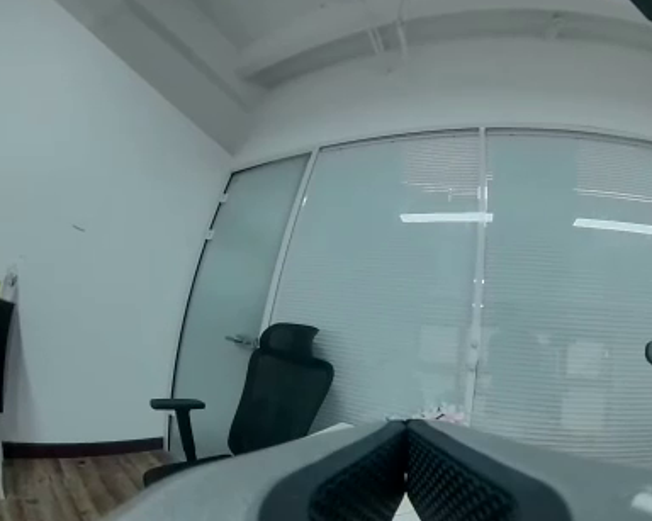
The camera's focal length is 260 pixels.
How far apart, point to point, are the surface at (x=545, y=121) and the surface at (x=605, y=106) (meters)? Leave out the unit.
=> 0.476
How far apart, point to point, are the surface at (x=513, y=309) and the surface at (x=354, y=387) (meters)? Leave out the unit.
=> 0.793
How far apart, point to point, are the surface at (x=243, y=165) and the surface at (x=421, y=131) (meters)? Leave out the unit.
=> 1.489
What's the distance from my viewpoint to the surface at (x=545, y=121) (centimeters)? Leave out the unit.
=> 103.6
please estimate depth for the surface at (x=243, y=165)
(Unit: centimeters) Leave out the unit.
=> 223.0
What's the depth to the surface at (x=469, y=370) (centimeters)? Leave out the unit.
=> 82.9
